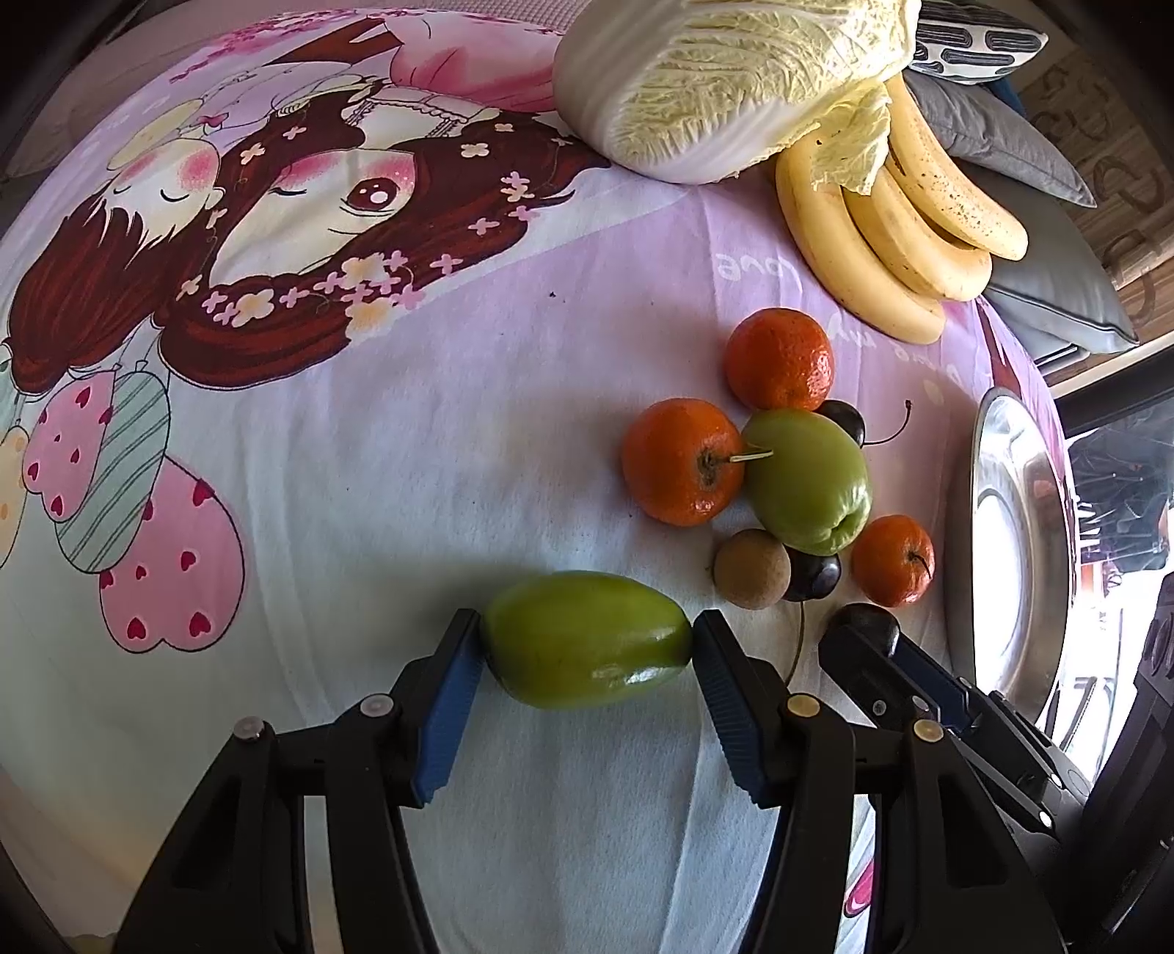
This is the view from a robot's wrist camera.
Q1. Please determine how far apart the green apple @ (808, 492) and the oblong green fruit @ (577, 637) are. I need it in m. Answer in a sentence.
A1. The distance of the green apple @ (808, 492) from the oblong green fruit @ (577, 637) is about 0.070 m.

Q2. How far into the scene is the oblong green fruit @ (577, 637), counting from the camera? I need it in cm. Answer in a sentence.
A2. The range from the camera to the oblong green fruit @ (577, 637) is 9.8 cm.

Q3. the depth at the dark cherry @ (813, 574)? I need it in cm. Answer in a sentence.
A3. In camera coordinates, the dark cherry @ (813, 574) has a depth of 13.4 cm.

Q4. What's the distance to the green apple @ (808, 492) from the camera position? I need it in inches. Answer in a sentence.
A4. From the viewpoint of this photo, the green apple @ (808, 492) is 4.2 in away.

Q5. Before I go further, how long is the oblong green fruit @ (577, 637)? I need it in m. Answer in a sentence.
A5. At full length, the oblong green fruit @ (577, 637) measures close to 0.050 m.

